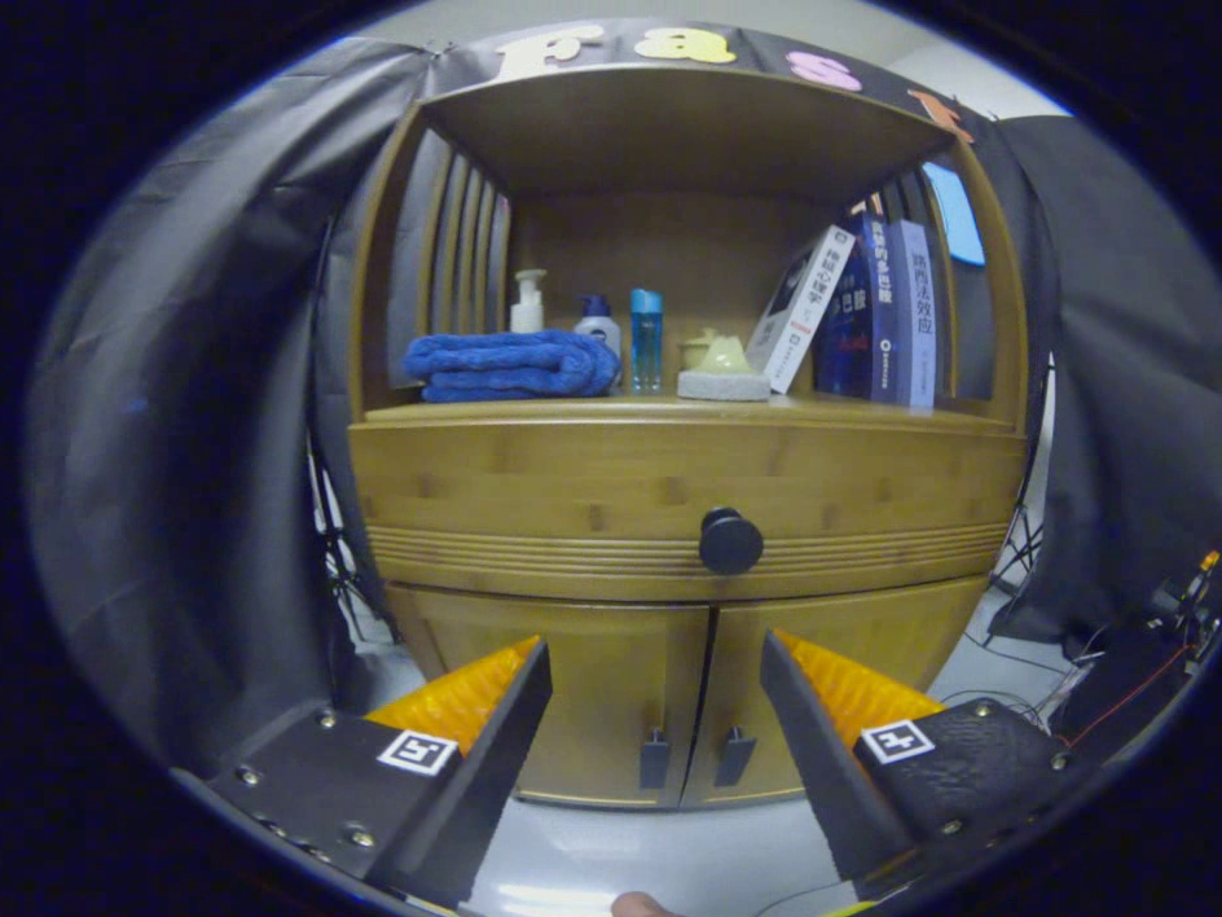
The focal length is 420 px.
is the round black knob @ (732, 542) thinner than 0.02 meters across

No.

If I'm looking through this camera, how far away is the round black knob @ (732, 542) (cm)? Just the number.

23.8

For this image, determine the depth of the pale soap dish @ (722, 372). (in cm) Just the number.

30.0

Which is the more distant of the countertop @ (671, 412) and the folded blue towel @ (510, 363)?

folded blue towel

